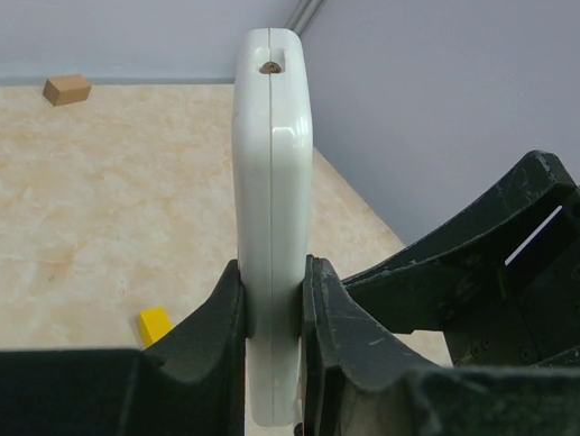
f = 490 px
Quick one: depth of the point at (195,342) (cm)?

8.7 centimetres

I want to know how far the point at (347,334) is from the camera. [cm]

9.6 centimetres

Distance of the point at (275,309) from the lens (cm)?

12.2 centimetres

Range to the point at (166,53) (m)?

0.748 metres

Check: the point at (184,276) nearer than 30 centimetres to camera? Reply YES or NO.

NO

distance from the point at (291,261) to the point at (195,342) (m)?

0.035 metres

